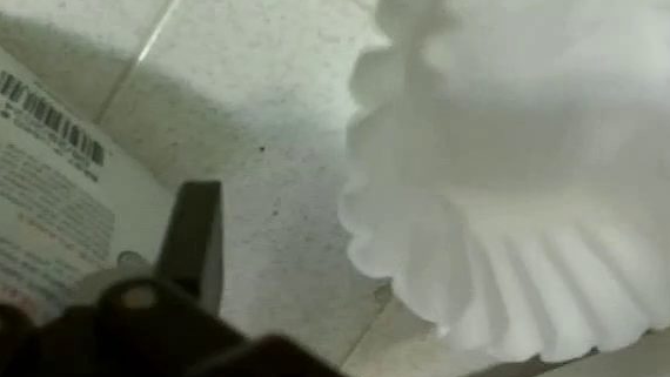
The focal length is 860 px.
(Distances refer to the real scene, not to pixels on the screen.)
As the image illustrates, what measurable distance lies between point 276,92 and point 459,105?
0.173 ft

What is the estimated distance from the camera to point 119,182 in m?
0.222

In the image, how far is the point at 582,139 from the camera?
9.61 inches

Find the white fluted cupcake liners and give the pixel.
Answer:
(575, 85)

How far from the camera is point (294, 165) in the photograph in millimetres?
262

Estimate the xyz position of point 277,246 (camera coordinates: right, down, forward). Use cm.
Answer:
(-1.8, 1.8, 27.1)

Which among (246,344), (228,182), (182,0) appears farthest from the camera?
(228,182)

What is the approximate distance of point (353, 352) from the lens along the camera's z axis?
29.2 cm

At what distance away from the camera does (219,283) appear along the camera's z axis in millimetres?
150

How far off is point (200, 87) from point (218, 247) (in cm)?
11.1

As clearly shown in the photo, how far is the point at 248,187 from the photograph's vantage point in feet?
0.859

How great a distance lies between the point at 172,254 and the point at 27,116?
9.7 centimetres

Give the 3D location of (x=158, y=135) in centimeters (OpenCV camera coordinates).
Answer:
(-5.2, -1.5, 24.9)

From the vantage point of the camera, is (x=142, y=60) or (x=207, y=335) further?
(x=142, y=60)

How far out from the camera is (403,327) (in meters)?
0.292

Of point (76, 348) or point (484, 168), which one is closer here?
point (76, 348)

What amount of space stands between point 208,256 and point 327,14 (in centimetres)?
12.8

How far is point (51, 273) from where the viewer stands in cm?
16.8
